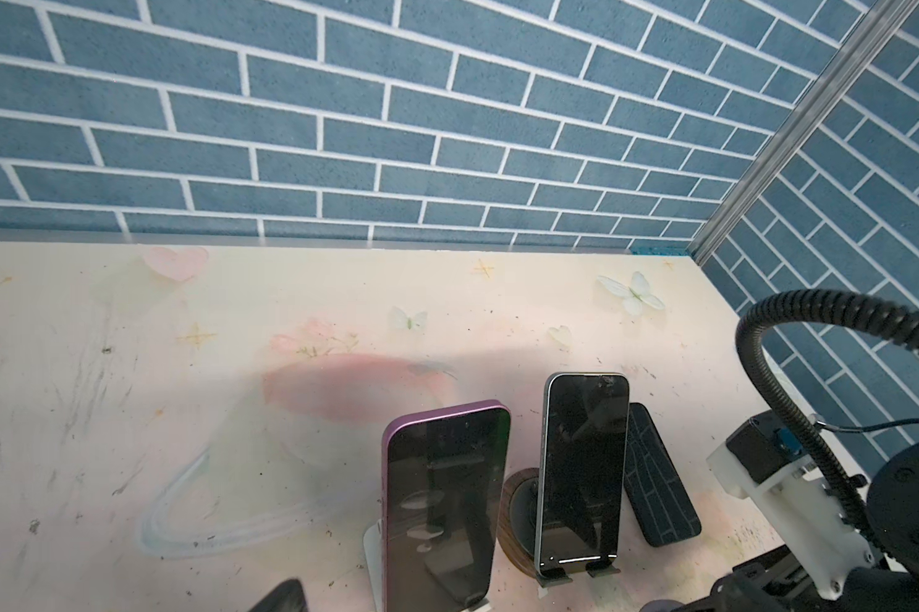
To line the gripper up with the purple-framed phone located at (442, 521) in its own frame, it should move 4 cm left and 10 cm down.
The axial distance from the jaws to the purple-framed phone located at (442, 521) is 10 cm.
